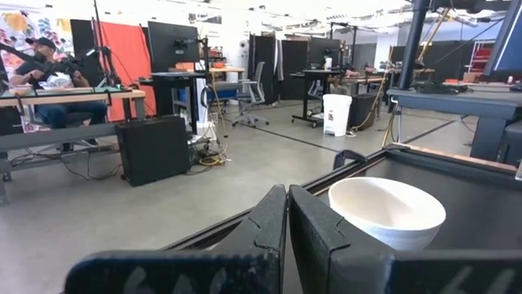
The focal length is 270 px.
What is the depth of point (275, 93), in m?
5.283
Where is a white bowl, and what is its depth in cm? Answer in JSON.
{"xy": [400, 215], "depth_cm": 39.5}
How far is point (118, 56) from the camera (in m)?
3.562
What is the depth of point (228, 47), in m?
5.889
